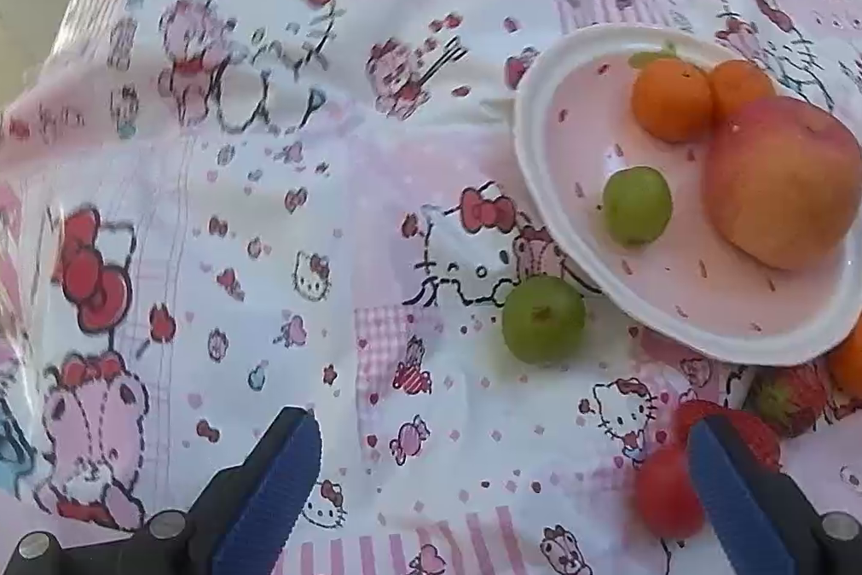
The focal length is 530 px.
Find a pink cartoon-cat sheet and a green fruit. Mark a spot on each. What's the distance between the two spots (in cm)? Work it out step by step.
Pink cartoon-cat sheet: pixel (259, 196), depth ≈ 19.0 cm
Green fruit: pixel (543, 311), depth ≈ 18.6 cm
Difference across the image ≈ 11.9 cm
Depth difference = 19.0 − 18.6 = 0.4 cm
Total distance = √(difference across the image² + depth difference²) = √(11.9² + 0.4²) = 11.9 cm
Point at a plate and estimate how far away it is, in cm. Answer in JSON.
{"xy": [691, 285], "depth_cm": 22.7}
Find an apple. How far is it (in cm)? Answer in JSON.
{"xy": [785, 173], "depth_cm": 19.2}
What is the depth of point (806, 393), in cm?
18.2
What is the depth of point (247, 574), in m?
0.068
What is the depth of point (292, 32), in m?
0.230
